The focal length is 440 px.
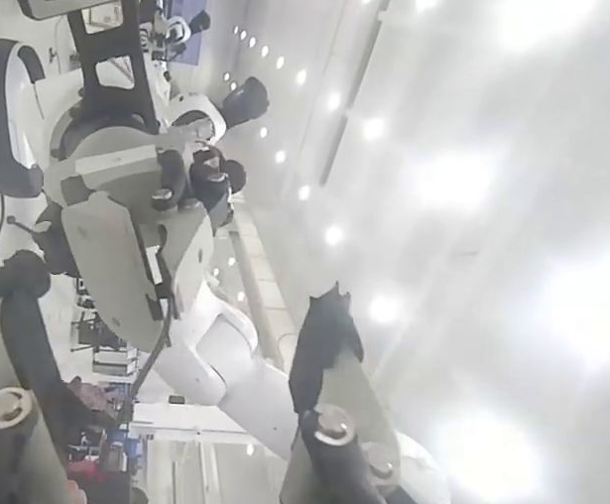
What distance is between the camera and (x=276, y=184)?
7497 mm

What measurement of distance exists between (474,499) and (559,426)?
1.141 metres

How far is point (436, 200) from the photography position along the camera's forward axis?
547.3 centimetres

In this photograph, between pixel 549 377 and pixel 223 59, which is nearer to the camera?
pixel 549 377

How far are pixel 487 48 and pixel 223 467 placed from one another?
18.550ft

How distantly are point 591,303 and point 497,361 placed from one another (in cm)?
90.8

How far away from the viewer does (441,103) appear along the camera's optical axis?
218.76 inches

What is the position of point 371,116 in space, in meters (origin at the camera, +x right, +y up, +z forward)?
(0.684, 1.634, 6.294)

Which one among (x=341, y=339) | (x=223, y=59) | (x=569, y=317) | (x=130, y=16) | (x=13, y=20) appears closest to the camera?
(x=341, y=339)

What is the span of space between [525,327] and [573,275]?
576 mm

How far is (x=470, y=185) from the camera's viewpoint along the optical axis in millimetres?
5216

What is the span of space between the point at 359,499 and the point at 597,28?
530.7cm

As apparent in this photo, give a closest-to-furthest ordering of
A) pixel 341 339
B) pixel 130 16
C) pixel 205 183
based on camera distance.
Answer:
pixel 341 339 < pixel 205 183 < pixel 130 16

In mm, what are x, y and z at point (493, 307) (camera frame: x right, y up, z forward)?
(1694, -593, 4888)

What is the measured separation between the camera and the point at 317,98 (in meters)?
6.935

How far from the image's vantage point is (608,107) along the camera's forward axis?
14.614ft

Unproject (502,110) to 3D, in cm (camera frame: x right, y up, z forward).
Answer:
(171.0, 126.1, 508.7)

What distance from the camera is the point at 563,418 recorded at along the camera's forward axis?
432.7 cm

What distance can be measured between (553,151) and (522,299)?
1.294 m

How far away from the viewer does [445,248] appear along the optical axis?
5.358m

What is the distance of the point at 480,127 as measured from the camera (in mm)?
5212

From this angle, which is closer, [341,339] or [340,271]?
[341,339]

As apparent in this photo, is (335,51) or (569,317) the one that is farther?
(335,51)
